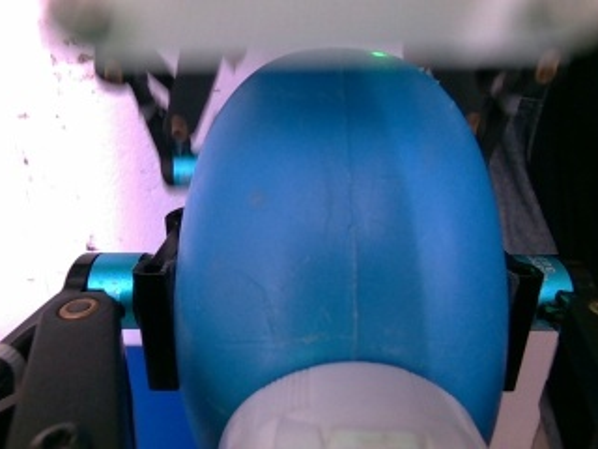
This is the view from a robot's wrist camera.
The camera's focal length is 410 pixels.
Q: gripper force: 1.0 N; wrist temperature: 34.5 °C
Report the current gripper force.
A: The gripper force is 1.0 N.
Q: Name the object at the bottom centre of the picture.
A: A whitish cap
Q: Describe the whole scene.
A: A rounded blue container with a whitish cap fills the middle of the view, with black gripper jaws on its left and right sides. The gripper has black links and shiny turquoise joints. Behind it is a pale, pinkish-white surface with dark specks on the left, and a darker area with grey fabric on the right.
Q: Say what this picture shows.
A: A smooth blue bottle-like object with a whitish cap is held between the black jaws of a gripper.
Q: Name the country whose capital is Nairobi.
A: Nairobi is the capital of Kenya.
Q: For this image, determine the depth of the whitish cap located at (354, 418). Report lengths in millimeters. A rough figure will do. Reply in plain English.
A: The camera is separated from the whitish cap located at (354, 418) by 51 mm.
